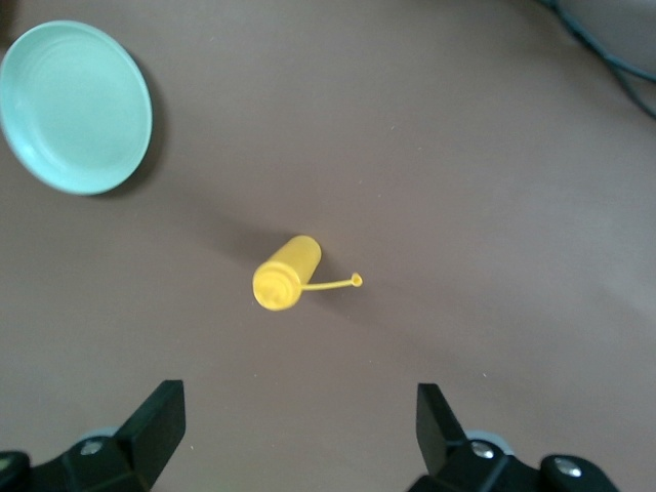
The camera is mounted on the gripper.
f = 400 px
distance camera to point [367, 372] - 0.541 m
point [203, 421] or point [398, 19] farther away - Point [203, 421]
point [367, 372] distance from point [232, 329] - 0.196 m
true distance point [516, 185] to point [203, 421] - 0.548 m
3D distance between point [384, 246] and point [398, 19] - 0.260 m
